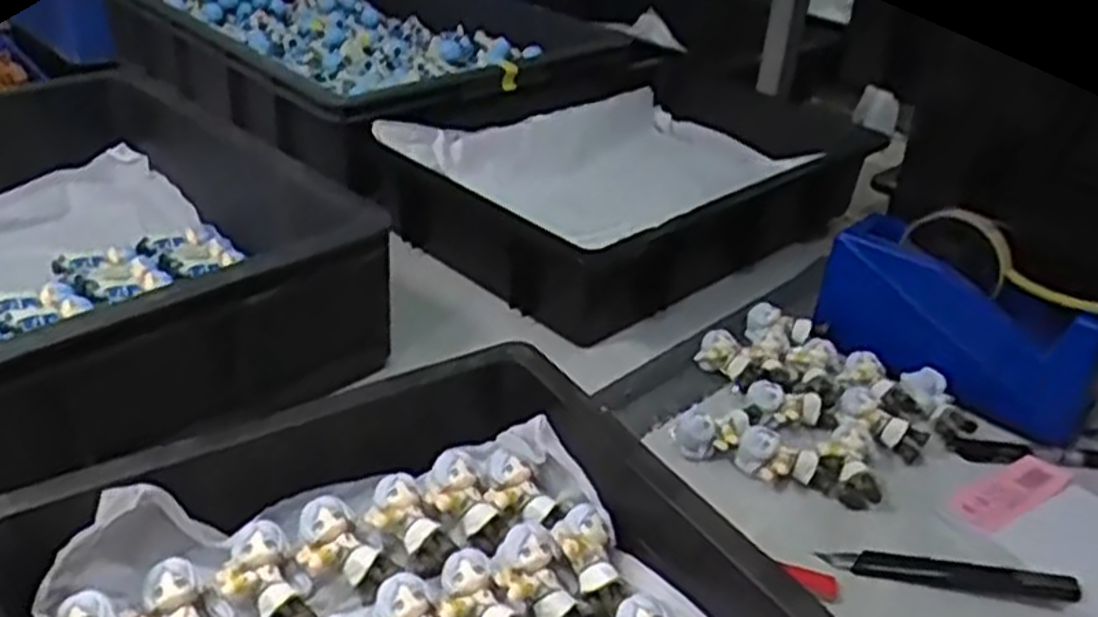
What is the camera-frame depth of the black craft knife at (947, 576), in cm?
52.1
